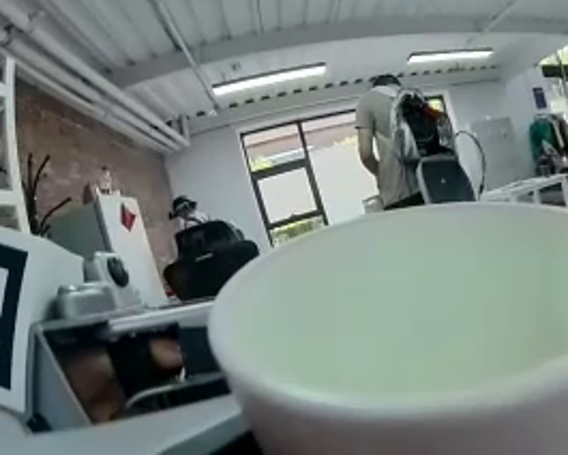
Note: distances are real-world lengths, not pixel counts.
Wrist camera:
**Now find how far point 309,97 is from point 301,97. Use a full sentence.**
The segment joining point 301,97 and point 309,97 has a length of 0.12 m.

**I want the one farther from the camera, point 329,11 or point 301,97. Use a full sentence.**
Between point 329,11 and point 301,97, the more distant from the lens is point 301,97.

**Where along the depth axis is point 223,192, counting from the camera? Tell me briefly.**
The camera sees point 223,192 at a depth of 4.97 m.

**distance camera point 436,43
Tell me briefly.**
Point 436,43 has a depth from the camera of 3.59 m.

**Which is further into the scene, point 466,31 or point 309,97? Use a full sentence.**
Comparing point 309,97 and point 466,31, the more distant object is point 309,97.

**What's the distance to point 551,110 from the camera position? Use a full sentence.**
From the viewpoint of this photo, point 551,110 is 4.03 m away.

